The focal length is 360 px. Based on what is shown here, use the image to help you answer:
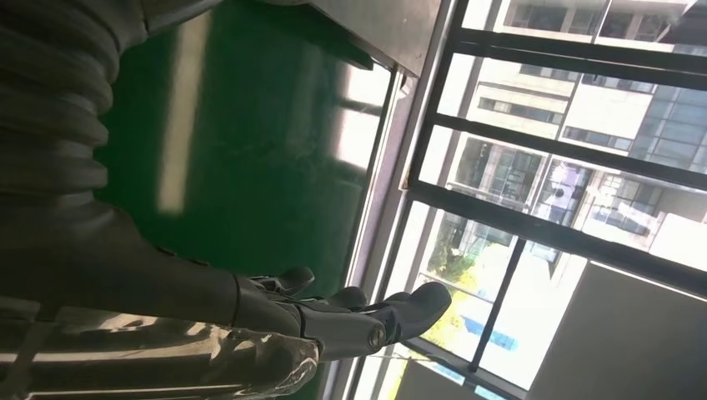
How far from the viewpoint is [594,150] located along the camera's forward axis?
224.7 centimetres

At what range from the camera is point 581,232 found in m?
2.254

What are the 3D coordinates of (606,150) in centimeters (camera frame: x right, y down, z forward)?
(158.9, -34.0, 222.5)

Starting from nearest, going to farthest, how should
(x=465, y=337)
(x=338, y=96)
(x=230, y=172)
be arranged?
(x=230, y=172), (x=338, y=96), (x=465, y=337)

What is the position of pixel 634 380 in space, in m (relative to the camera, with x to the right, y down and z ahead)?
(1.592, 0.992, 2.004)

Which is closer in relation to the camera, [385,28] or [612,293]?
[385,28]

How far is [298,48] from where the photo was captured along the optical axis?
439 millimetres

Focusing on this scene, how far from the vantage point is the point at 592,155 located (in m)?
2.250

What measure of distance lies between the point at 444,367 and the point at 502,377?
396 mm

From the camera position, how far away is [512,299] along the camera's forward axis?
8.170 feet

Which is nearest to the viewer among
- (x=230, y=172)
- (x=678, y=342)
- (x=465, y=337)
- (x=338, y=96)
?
(x=230, y=172)

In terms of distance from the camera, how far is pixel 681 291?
1960mm

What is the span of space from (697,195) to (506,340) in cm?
141.6

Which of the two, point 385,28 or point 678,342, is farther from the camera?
point 678,342

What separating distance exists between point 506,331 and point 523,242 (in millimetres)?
636

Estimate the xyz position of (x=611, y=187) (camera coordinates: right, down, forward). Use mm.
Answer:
(1603, -104, 2202)

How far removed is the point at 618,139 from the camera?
219.4 cm

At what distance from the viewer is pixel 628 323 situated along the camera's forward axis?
2.034 m

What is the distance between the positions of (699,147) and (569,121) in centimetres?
66.8

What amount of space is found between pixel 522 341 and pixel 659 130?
1.564 meters

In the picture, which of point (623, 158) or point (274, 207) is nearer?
point (274, 207)

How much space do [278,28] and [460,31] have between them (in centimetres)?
260.9

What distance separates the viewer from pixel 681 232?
2.027 m
